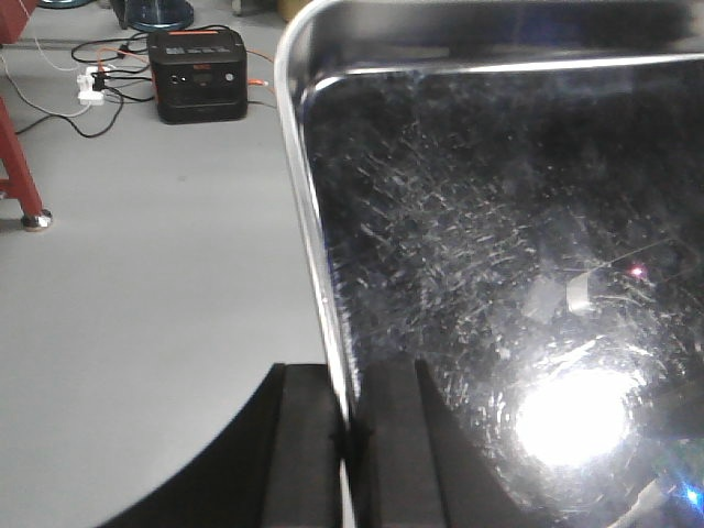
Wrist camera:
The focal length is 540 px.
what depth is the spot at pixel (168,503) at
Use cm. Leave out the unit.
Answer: 7.4
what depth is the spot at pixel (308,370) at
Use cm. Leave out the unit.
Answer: 11.2
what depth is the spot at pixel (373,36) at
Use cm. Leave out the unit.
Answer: 20.9
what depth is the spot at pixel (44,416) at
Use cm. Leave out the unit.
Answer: 111.2
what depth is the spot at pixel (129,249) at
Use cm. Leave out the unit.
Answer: 147.0
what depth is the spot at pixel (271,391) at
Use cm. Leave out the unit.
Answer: 10.5
